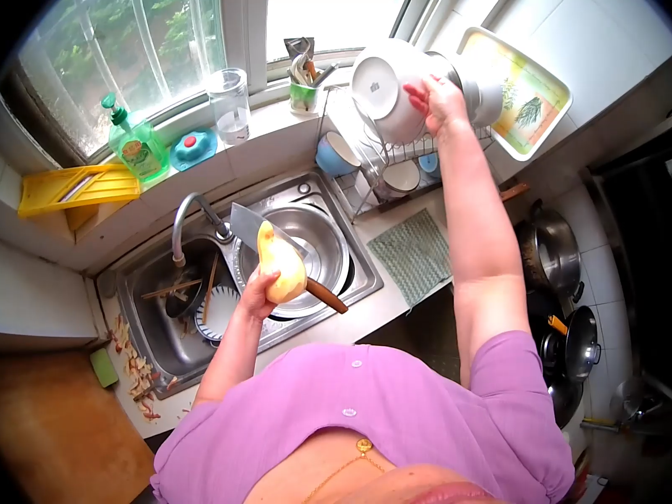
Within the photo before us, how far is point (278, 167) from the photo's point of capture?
74.9cm

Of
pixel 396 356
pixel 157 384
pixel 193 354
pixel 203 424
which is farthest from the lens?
pixel 193 354

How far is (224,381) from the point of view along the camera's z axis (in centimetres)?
37.9

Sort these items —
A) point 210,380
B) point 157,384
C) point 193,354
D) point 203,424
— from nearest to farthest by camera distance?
point 203,424, point 210,380, point 157,384, point 193,354

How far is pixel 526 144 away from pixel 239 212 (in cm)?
70.9

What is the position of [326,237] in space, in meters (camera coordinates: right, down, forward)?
(-0.027, -0.043, 0.753)

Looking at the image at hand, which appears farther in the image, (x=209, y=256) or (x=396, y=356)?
(x=209, y=256)

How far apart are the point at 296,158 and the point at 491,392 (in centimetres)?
77.0

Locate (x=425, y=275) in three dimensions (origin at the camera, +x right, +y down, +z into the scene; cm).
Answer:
(26.5, 6.8, 73.3)

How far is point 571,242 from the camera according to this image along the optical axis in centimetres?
68.3

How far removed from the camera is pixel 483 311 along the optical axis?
252 mm

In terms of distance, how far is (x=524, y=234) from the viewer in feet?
2.284

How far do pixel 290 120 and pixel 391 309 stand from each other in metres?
0.574

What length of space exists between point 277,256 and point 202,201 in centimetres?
22.2

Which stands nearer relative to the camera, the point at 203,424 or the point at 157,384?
the point at 203,424

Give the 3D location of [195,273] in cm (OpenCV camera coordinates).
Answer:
(-49.1, 6.9, 80.3)

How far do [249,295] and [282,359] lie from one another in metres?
0.143

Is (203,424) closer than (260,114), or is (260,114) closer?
(203,424)

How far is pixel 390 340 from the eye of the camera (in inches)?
46.95

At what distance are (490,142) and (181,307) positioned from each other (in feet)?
3.552

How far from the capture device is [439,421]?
18.3cm

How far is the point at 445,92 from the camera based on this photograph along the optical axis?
0.297 metres

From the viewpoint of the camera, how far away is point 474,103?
0.433 m
